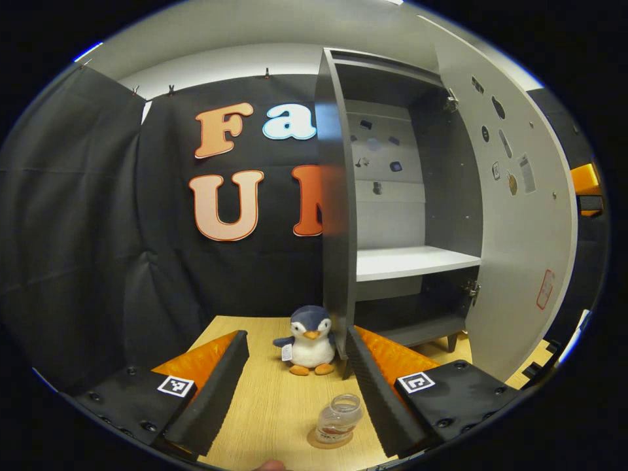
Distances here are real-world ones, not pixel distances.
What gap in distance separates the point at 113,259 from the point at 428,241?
3.934 feet

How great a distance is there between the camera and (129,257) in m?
0.610

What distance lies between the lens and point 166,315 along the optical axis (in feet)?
2.353

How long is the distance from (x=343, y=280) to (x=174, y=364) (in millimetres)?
366

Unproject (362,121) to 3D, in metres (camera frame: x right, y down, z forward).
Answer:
(0.187, -0.470, 0.646)

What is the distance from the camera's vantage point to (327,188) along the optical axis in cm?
55.5

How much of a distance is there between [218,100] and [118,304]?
3.847 feet

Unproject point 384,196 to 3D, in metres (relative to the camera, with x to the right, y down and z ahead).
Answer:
(0.235, -0.145, 0.656)

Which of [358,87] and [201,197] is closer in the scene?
[358,87]

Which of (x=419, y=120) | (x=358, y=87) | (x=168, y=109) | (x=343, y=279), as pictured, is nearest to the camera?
(x=343, y=279)

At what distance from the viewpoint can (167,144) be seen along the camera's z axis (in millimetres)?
730

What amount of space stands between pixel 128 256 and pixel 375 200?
983mm

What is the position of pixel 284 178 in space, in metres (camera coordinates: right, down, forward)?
(-0.112, -0.257, 0.801)

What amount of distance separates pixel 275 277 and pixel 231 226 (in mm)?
297

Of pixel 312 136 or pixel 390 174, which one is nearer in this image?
pixel 390 174

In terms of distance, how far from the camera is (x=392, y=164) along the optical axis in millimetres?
662

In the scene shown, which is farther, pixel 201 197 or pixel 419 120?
pixel 201 197

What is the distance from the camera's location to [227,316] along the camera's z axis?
0.801 metres

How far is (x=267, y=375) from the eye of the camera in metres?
0.445

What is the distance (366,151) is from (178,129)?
87.4 cm

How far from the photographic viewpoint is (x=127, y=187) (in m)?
0.608

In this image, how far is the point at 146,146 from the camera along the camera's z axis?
66.6 centimetres

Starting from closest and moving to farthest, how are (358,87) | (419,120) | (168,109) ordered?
(358,87), (419,120), (168,109)
